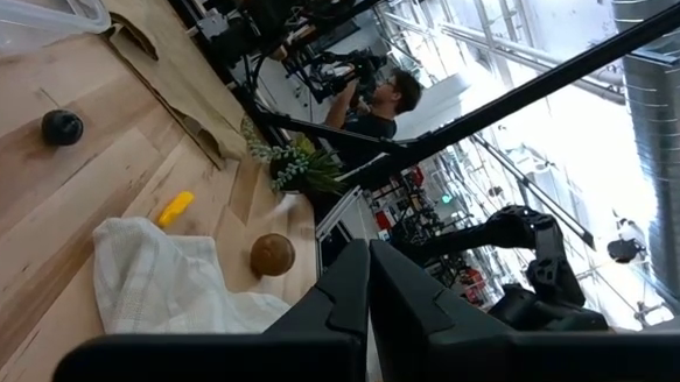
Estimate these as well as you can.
the spot at pixel 619,115 depth (from camera): 112 inches
the spot at pixel 219,254 z-depth: 16 inches
the spot at pixel 39,52 depth (from camera): 12 inches
